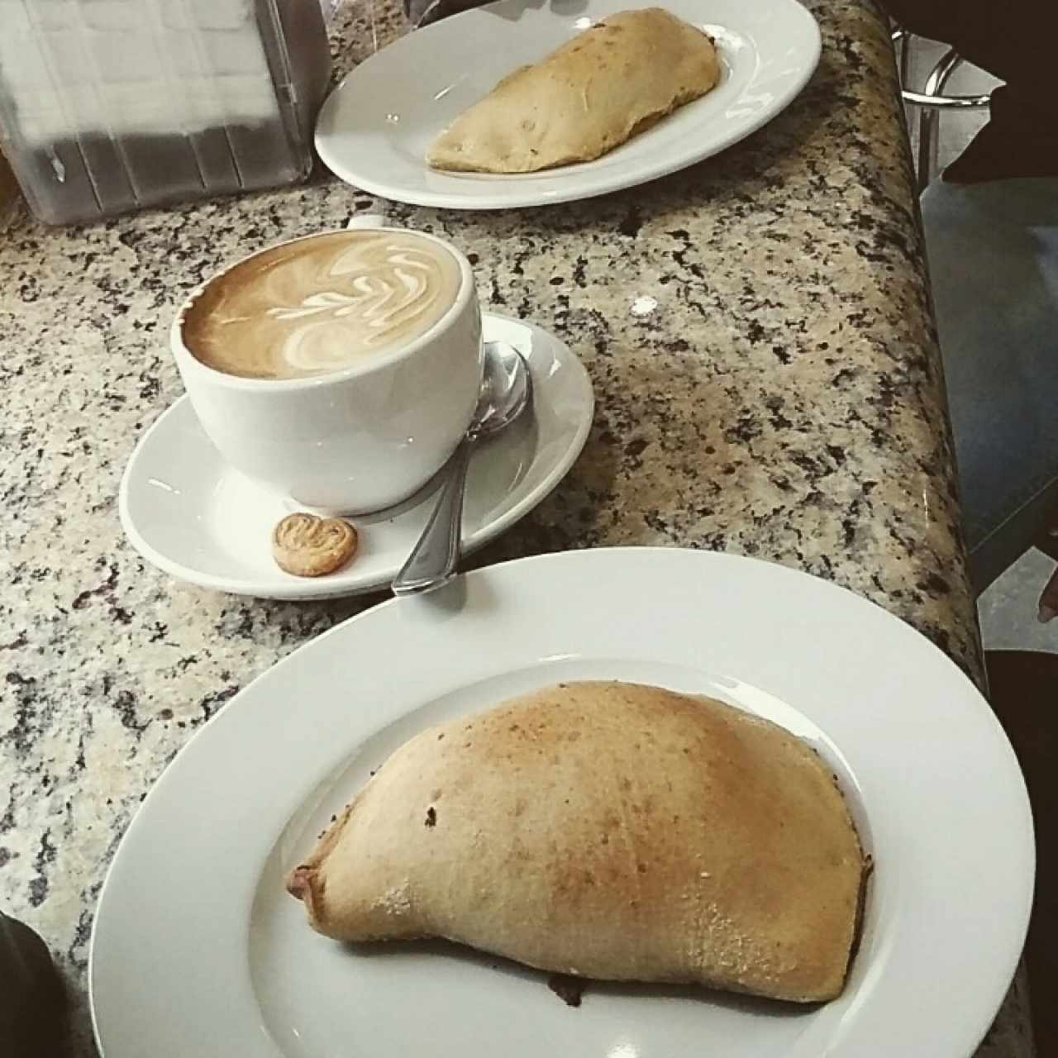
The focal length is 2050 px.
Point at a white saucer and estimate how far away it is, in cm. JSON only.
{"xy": [241, 513], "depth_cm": 69.5}
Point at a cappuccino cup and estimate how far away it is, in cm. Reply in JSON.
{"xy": [335, 365], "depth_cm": 65.6}
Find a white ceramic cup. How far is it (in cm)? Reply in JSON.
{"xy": [348, 412], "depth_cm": 65.0}
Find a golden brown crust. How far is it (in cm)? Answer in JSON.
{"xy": [607, 843], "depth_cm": 53.2}
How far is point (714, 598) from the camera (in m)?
0.606
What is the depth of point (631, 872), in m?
0.529
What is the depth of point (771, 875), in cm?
52.6
